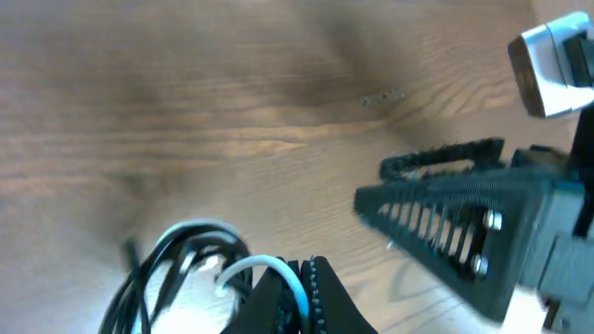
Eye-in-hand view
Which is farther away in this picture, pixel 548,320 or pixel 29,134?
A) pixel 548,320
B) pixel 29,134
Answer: B
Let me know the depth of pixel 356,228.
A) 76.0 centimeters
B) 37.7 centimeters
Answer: B
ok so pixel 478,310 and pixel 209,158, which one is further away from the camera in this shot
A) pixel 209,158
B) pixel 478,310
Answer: A
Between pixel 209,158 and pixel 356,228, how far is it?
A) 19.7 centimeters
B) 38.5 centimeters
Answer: A
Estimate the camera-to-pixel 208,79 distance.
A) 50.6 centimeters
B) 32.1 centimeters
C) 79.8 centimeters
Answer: B
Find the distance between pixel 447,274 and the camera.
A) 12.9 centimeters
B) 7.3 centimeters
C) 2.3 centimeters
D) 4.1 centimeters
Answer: A
